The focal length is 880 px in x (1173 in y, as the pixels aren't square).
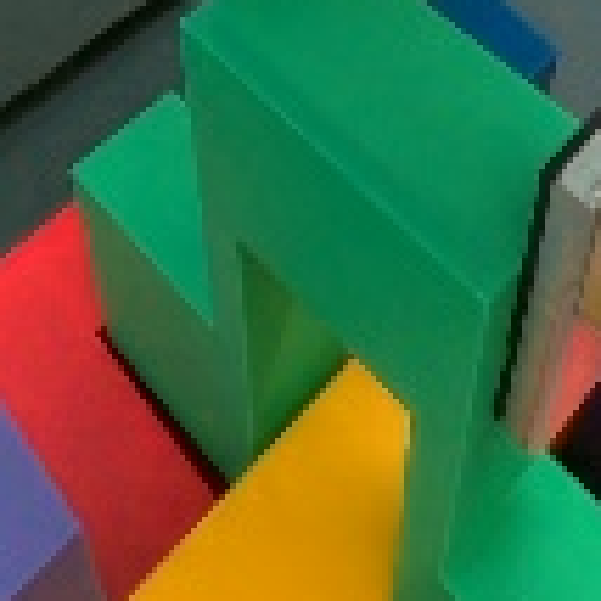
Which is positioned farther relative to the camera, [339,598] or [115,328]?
[115,328]

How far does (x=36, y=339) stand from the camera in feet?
0.77

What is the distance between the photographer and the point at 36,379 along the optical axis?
0.23 metres

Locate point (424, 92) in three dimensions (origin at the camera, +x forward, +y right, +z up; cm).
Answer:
(13.3, 1.8, 2.3)

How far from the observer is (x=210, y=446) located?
0.22 m

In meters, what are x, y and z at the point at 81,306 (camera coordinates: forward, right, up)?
(0.240, -0.059, -0.001)

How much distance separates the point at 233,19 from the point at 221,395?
75mm

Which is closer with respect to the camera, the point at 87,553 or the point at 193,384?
the point at 87,553

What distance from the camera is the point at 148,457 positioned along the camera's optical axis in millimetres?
218

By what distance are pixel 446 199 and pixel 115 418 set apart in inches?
4.97

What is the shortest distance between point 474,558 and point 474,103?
0.06m

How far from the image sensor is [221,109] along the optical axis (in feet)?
0.47

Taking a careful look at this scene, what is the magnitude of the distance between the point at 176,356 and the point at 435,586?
8.0 centimetres

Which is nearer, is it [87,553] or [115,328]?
[87,553]

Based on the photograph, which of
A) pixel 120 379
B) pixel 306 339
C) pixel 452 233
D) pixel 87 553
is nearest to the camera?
pixel 452 233

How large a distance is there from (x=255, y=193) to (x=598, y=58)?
26.7 centimetres

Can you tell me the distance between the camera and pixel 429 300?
0.12 m

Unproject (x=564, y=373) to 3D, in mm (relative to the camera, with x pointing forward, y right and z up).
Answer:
(121, 37, -8)

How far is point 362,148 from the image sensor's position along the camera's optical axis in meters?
0.13

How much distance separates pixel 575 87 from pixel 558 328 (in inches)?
10.61

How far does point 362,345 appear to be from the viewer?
0.14m

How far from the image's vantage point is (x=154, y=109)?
0.22 meters

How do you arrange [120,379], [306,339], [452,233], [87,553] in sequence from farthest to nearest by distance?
[120,379] > [306,339] > [87,553] > [452,233]
